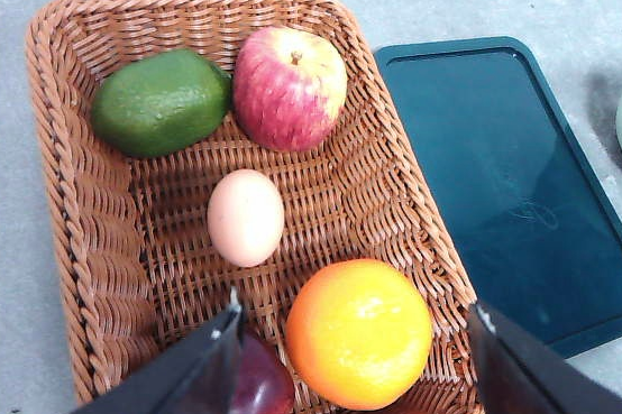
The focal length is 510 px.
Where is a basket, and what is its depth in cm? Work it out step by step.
Pixel: (94, 242)
Edge pixels: (57, 259), (433, 201)
Apparent size = sqrt((433 - 57)**2 + (259 - 201)**2) = 380 px
Real size ~ 19.8 cm
Depth = focal length * real size / apparent size = 510 * 19.8 / 380 = 26.6 cm
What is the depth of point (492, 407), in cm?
11.0
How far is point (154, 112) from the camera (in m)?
0.284
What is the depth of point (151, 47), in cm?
32.8
